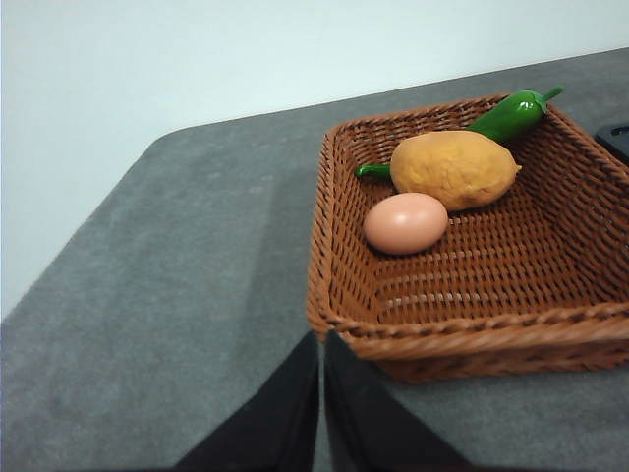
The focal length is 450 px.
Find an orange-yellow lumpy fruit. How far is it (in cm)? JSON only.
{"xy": [454, 170], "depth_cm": 32.3}
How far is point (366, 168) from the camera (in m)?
0.406
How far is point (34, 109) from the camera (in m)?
0.701
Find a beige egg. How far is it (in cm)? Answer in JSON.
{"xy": [405, 222], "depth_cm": 30.2}
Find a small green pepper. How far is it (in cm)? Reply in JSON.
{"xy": [508, 115], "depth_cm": 36.4}
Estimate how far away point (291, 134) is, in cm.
62.2
